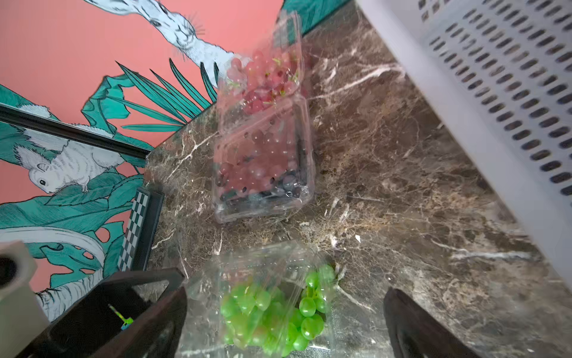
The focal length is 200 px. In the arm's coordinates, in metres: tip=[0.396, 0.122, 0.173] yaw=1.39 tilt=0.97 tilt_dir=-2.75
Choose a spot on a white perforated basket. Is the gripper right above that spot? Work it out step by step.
White perforated basket: at (483, 54)
Where the gripper would land: (376, 273)
Error right in the picture ≈ 0.121 m
Error up in the picture ≈ 0.188 m
Picture right, in the arm's axes = (cos(yaw), sin(yaw)) = (cos(1.39), sin(1.39)) = (0.180, 0.984)
Picture up, in the arm's axes = (-sin(yaw), cos(yaw)) = (-0.984, 0.180)
Move = error right · picture right + error up · picture up = 0.121 · (0.180, 0.984) + 0.188 · (-0.984, 0.180) = (-0.163, 0.153) m
Goal = tip + move = (0.396, 0.122) + (-0.163, 0.153) = (0.233, 0.275) m
Distance to move = √((-0.163)² + 0.153²) = 0.224 m
Lined up (within 0.02 m)? 0.224 ≥ 0.02, so no
